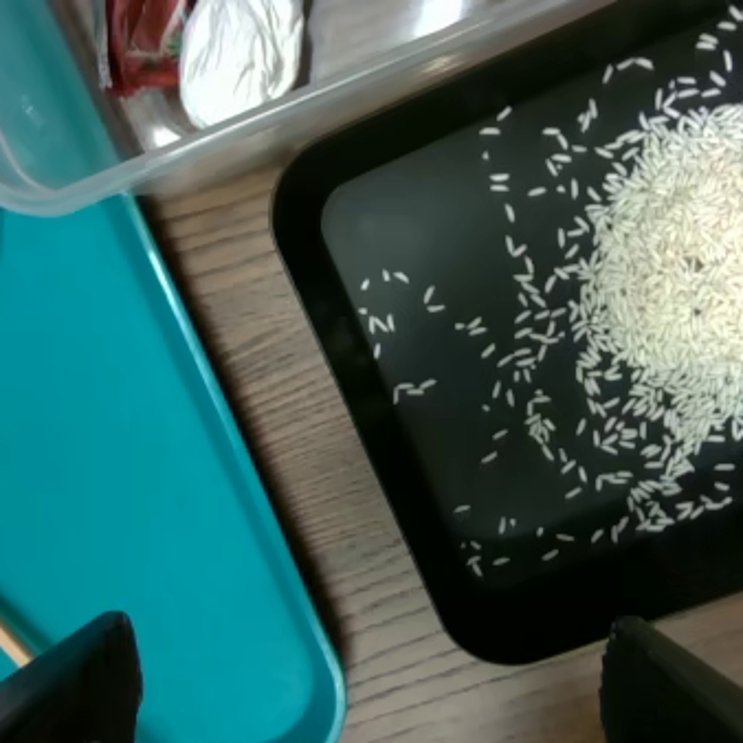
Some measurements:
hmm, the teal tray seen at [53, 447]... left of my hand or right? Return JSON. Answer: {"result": "left"}
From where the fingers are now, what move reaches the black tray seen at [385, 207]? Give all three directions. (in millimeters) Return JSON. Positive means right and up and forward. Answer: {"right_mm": 5, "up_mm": 25, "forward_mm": 187}
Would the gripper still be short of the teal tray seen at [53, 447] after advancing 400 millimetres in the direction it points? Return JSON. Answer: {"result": false}
